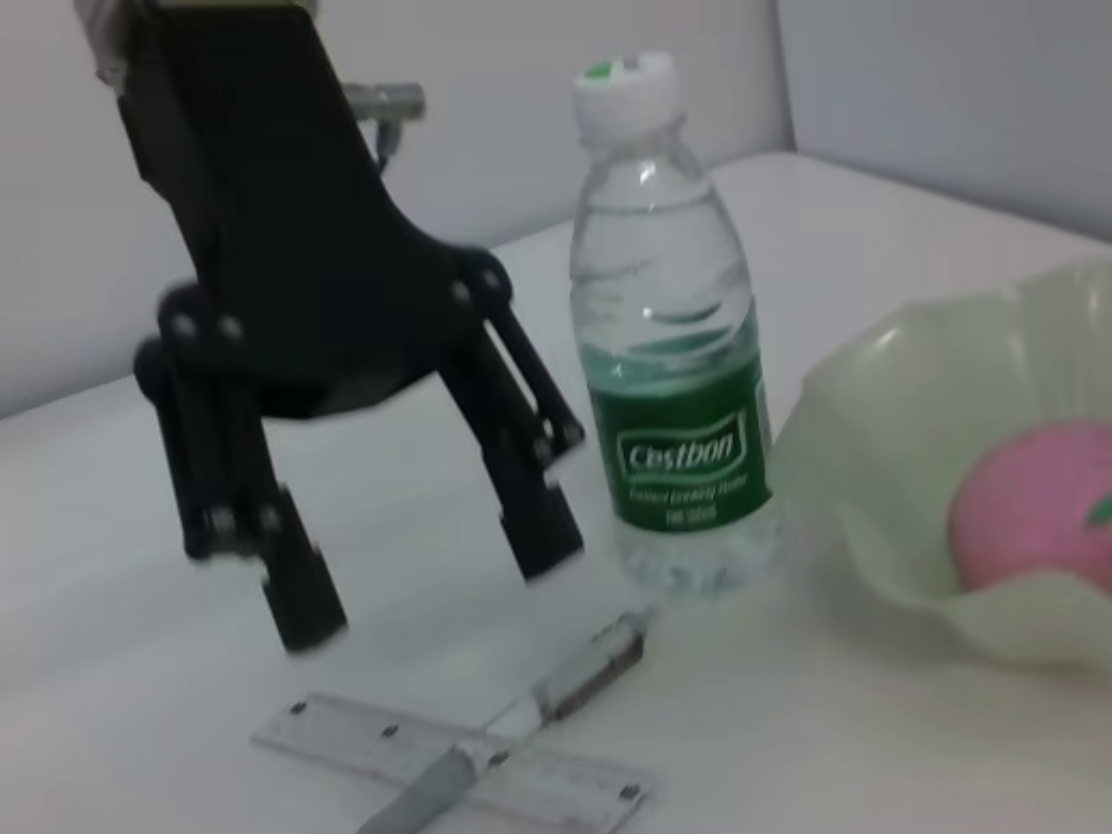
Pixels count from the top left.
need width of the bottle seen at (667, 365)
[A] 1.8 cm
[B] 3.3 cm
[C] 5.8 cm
C
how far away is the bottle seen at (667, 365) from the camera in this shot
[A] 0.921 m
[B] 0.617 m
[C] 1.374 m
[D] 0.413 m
D
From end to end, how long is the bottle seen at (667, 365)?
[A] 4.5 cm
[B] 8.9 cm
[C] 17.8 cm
C
